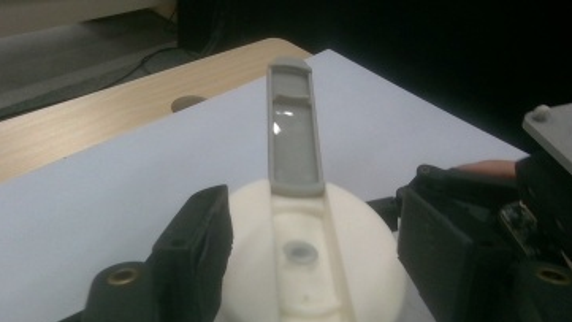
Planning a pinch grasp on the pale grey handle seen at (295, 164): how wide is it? 0.024 m
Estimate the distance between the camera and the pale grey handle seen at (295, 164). 0.158 m
